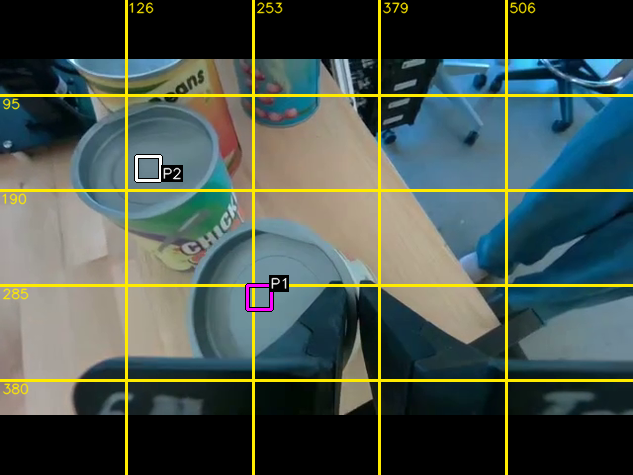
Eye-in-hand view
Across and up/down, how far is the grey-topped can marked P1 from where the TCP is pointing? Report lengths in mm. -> 32 left, then 4 down
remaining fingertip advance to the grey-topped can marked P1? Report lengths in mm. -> 6
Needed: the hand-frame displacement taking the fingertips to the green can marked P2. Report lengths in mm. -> 90 left, then 36 up, then 55 forward
